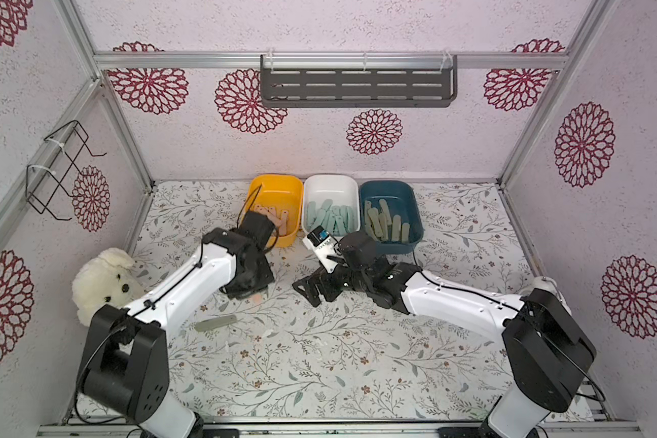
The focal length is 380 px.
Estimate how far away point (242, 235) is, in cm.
70.0
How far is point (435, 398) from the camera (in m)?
0.821
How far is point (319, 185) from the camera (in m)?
1.167
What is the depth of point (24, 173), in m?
0.730
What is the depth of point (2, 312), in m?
0.692
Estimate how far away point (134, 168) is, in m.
1.196
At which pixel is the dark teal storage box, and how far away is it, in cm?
(401, 196), 116.3 cm
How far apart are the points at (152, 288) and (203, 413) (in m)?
0.355
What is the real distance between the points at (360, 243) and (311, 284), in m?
0.158
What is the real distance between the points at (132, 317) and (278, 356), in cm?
48.6
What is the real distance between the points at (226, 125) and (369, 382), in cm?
79.3
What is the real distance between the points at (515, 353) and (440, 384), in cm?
42.3
